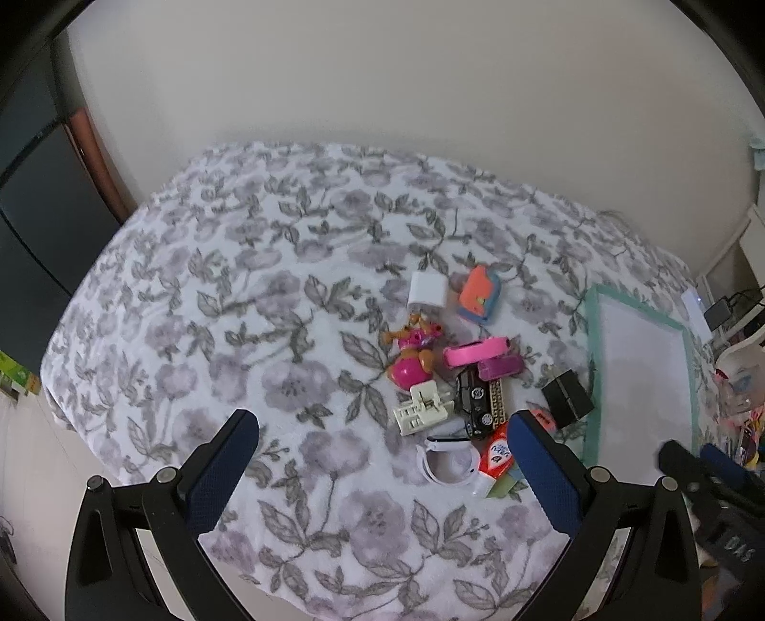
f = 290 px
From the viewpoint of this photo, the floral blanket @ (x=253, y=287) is 34.8 centimetres away.
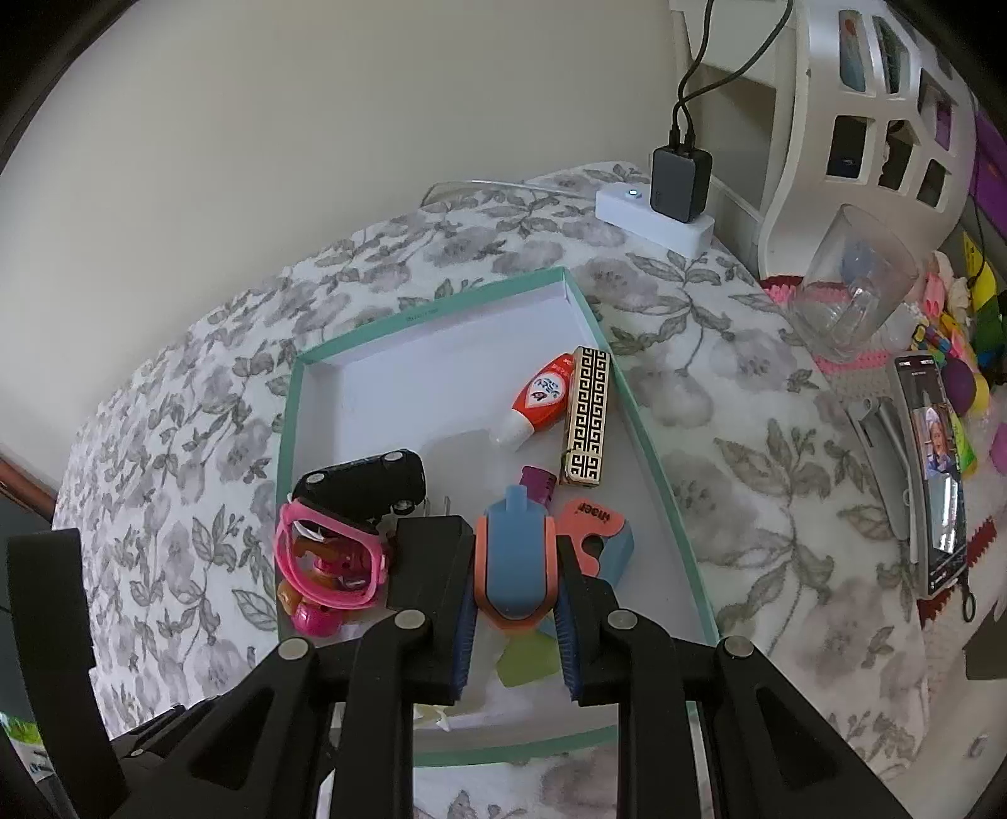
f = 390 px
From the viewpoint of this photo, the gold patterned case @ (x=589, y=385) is 21.8 centimetres away.
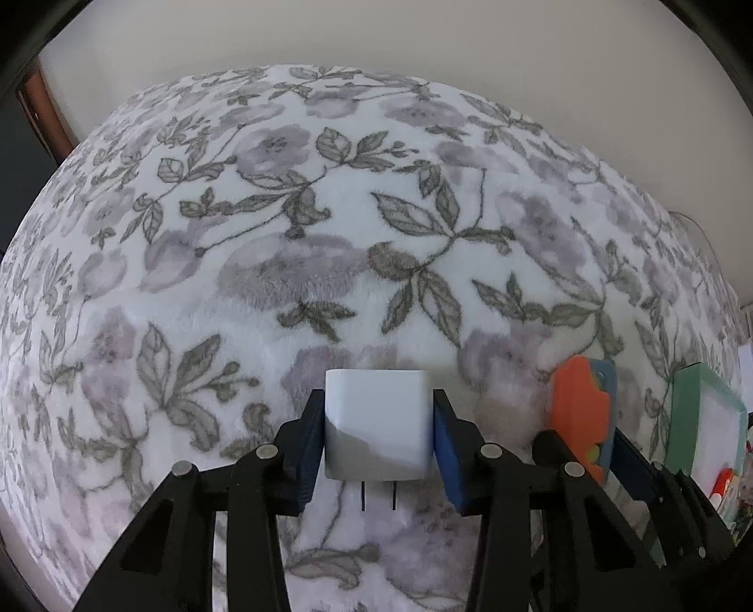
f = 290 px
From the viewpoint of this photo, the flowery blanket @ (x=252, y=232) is 15.6 centimetres away.
